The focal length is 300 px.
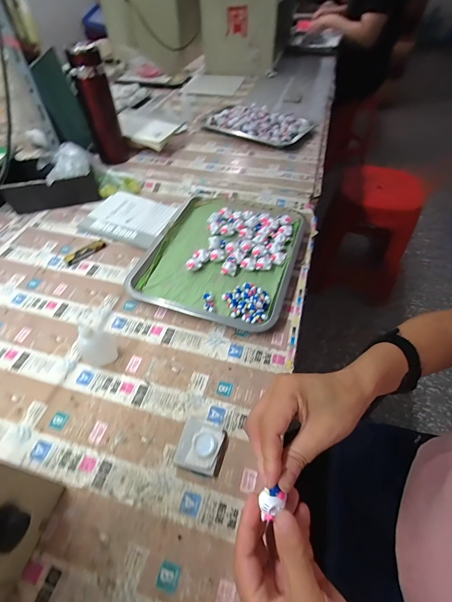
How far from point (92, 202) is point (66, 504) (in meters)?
0.574

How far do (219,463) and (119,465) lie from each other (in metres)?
0.115

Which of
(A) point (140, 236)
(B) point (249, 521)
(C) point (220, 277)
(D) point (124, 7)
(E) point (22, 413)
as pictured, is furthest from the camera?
(D) point (124, 7)

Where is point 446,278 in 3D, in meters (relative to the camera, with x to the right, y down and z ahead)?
(0.967, -0.099, 1.303)

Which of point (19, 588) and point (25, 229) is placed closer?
point (19, 588)

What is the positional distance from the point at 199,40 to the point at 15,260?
1.086 metres

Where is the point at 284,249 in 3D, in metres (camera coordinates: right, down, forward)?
(0.111, -0.097, 0.558)

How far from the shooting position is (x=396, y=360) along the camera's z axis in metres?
0.311

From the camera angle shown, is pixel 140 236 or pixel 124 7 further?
pixel 124 7

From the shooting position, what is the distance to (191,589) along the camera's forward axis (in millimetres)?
275

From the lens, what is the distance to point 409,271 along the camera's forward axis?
1342 mm

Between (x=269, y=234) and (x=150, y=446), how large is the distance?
411 millimetres

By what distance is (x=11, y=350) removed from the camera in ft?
1.439

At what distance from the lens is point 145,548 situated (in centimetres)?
29.5

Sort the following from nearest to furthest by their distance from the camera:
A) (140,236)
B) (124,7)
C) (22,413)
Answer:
(22,413) → (140,236) → (124,7)

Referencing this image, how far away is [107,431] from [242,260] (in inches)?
13.15

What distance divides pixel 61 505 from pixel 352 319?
116.1 cm

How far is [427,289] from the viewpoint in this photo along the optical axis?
4.299 feet

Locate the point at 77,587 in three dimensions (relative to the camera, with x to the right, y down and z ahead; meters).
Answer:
(-0.140, 0.270, 0.280)

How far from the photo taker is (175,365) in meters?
0.421

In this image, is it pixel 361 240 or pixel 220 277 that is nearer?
pixel 220 277

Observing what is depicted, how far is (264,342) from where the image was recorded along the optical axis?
0.438 m

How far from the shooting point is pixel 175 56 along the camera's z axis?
1.154m
